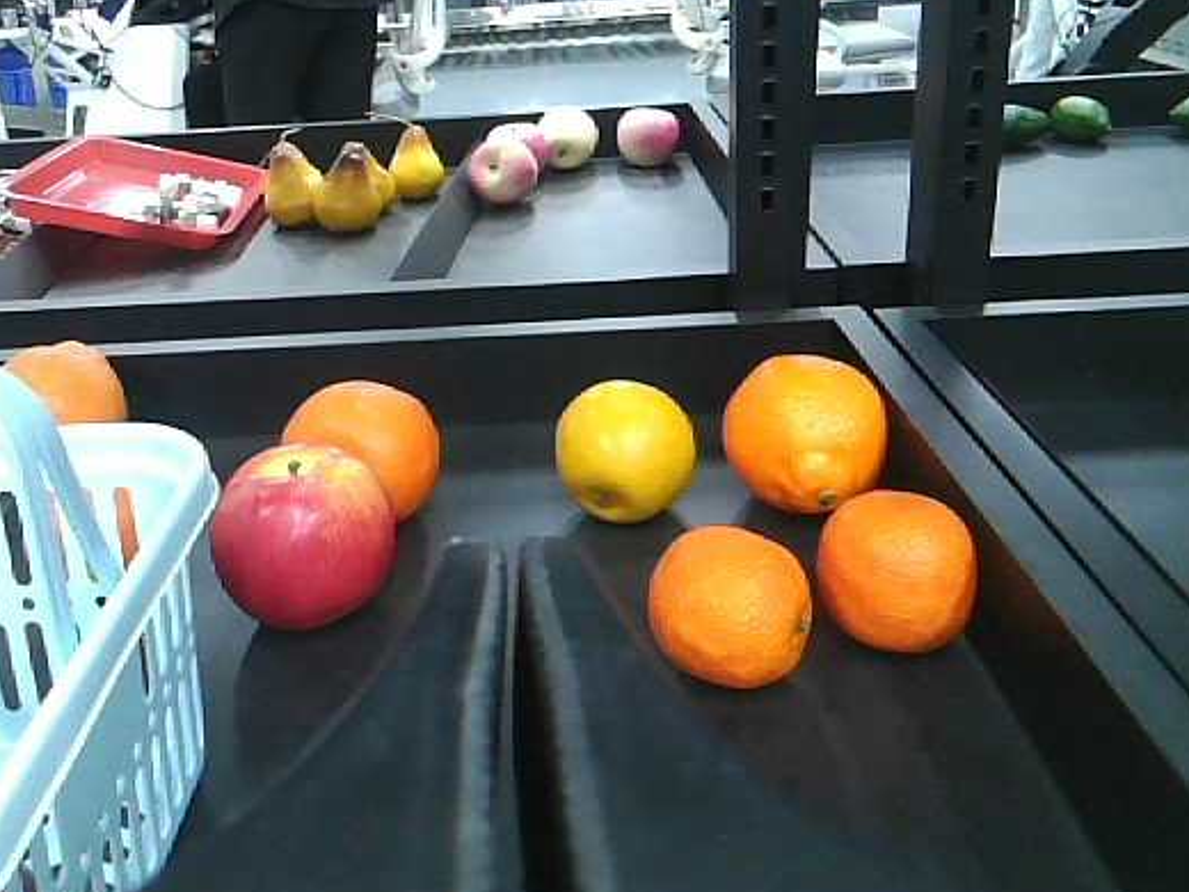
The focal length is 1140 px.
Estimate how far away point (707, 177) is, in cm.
136.5
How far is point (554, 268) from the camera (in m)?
1.11
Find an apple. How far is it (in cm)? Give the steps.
Position in the image: (302, 531)
Opposite edges: (302, 444), (302, 627)
Span in the image = 627 − 444 = 183 px
Physical span ≈ 9.7 cm
Distance from the camera = focal length × physical span ÷ span in the image = 1140 × 9.7 ÷ 183 = 60.4 cm
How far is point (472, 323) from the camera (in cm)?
90.7
